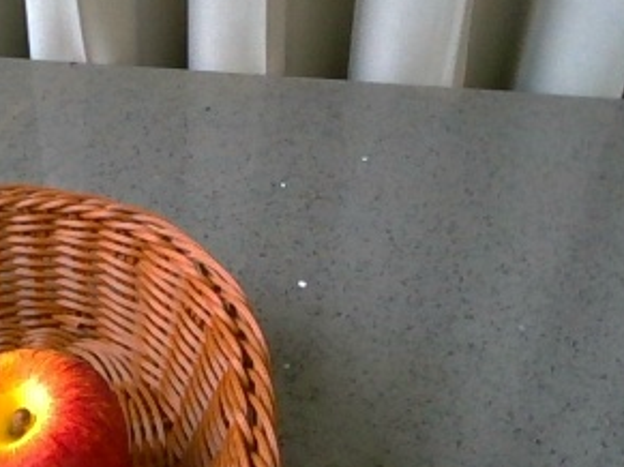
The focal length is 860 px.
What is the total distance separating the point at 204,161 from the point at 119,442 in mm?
292

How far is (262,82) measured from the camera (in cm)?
66.3

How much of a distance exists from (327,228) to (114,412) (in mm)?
241

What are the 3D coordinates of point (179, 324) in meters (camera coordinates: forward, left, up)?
(0.374, 0.058, -0.039)

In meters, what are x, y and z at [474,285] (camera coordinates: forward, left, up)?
(0.489, -0.088, -0.027)

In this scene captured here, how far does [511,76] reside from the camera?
2.320ft

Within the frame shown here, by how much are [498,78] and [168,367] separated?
1.417 ft

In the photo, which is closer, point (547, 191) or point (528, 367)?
point (528, 367)

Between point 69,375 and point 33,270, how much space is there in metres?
0.126

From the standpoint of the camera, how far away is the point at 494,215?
54.4 cm

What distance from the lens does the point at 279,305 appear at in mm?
462

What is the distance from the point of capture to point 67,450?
28.0 cm

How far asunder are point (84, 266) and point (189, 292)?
65mm

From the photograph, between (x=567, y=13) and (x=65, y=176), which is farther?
(x=567, y=13)

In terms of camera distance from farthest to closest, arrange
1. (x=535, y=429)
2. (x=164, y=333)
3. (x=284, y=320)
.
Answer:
(x=284, y=320) > (x=535, y=429) > (x=164, y=333)

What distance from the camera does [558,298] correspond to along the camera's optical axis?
0.488m

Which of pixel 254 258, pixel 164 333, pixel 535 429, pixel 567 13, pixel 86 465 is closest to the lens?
pixel 86 465

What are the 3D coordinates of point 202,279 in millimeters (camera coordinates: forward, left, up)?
(361, 46, -19)

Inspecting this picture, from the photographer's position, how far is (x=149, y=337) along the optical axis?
391 mm

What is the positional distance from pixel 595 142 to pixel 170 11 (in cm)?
33.4

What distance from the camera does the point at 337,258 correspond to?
497 mm

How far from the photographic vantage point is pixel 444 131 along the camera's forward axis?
0.622 metres

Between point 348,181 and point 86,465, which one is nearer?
point 86,465
